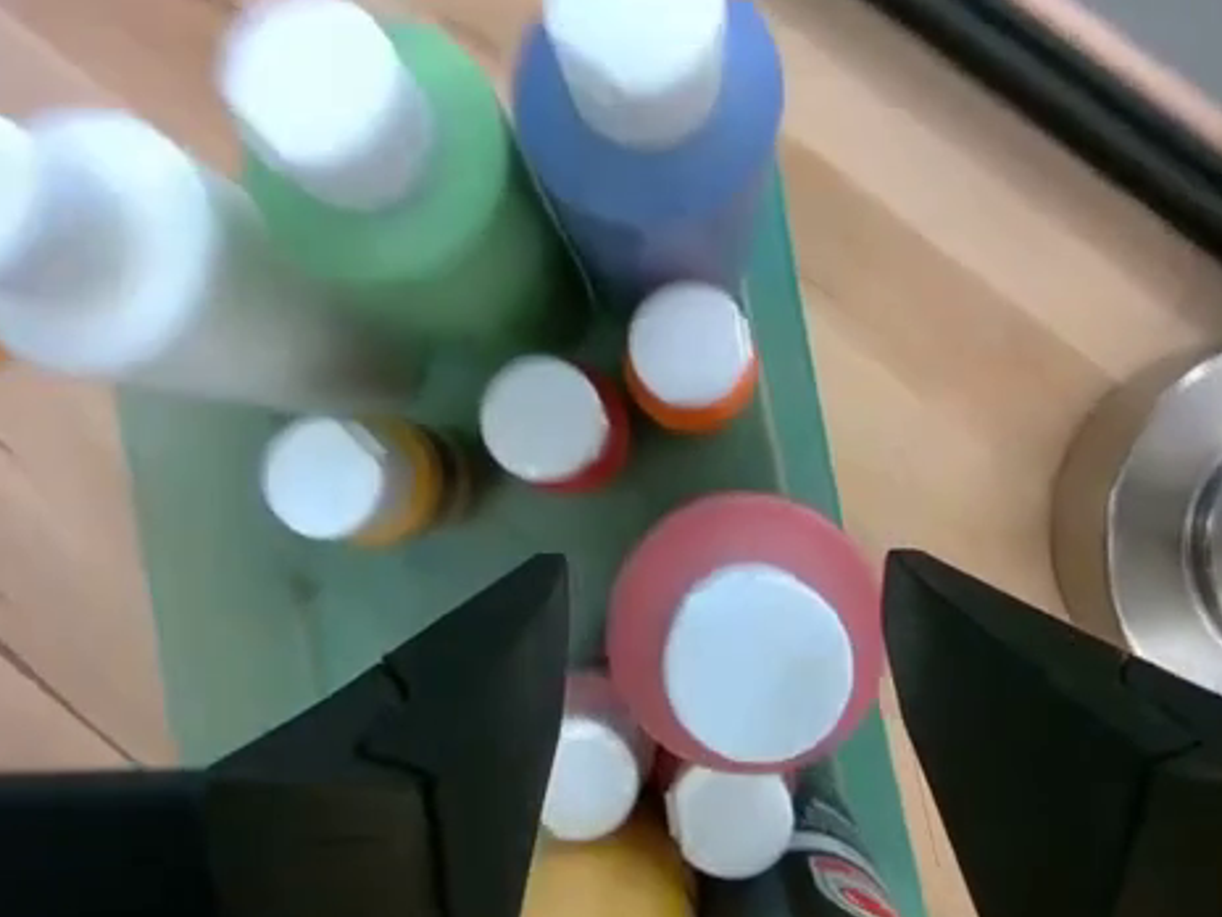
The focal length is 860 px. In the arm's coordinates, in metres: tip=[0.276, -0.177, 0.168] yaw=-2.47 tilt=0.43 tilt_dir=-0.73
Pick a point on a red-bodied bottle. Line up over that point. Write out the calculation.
Red-bodied bottle: pixel (749, 644)
Going straight down, the gripper lands at: (745, 585)
Offset right in the image ~ 0.001 m
Offset up in the image ~ -0.008 m
Image right, in the arm's axes = (cos(yaw), sin(yaw)) = (cos(-2.47), sin(-2.47)) = (-0.783, -0.622)
Image up, in the arm's axes = (-sin(yaw), cos(yaw)) = (0.622, -0.783)
Move = offset right * image right + offset up * image up = 0.001 * (-0.783, -0.622) + (-0.008) * (0.622, -0.783) = (-0.006, 0.006) m
New position = tip + move = (0.276, -0.177) + (-0.006, 0.006) = (0.270, -0.171) m
Distance to move = sqrt((-0.006)**2 + 0.006**2) = 0.008 m
Lined up before the move (within 0.02 m)? 0.008 < 0.02, so yes
